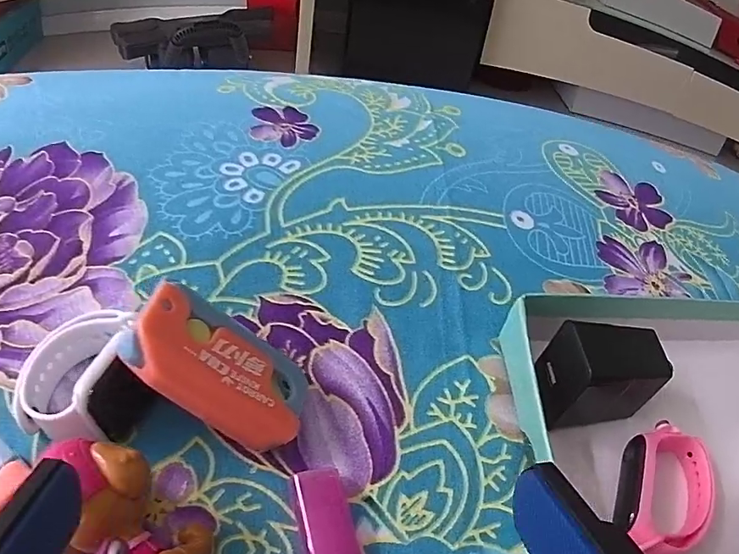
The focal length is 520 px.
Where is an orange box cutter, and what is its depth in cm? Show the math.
Location: (187, 350)
Edges: (137, 316), (298, 426)
Size in the image = √((298 - 137)² + (426 - 316)²) = 195 px
Real size ≈ 6.9 cm
Distance from the camera = focal length · real size / size in the image = 520 · 6.9 / 195 = 18.4 cm
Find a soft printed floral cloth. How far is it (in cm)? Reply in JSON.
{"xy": [370, 228], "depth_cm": 26.9}
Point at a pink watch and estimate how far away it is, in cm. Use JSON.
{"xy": [634, 506], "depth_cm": 16.0}
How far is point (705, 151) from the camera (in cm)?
126.0
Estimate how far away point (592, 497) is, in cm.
18.0
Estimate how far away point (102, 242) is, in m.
0.26
